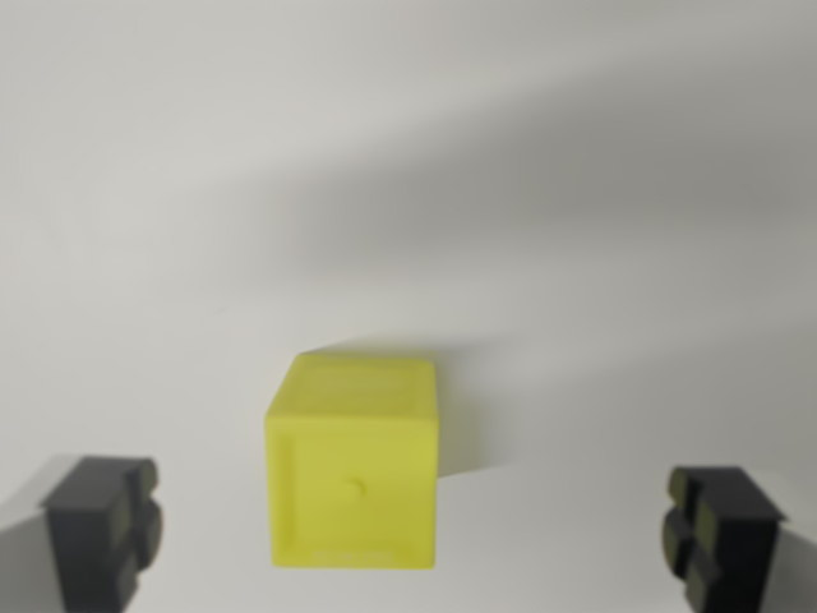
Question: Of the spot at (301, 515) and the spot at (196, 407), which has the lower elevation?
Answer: It's the spot at (196, 407).

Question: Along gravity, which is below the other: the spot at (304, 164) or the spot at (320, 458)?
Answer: The spot at (304, 164) is lower.

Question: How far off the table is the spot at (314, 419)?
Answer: Its height is 2 inches.

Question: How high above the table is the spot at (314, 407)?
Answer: It's 2 inches up.

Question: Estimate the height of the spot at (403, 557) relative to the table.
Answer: It's 2 inches up.

